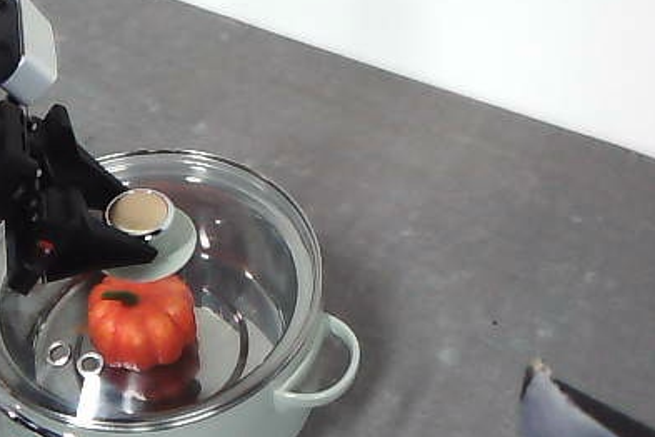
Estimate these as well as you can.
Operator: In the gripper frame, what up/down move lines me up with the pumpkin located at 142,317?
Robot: It's 16.9 centimetres down in the gripper's frame.
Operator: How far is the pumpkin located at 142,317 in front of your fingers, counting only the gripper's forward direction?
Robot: I'd say 35.7 centimetres.
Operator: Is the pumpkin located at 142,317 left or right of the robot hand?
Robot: Left, judging by the image.
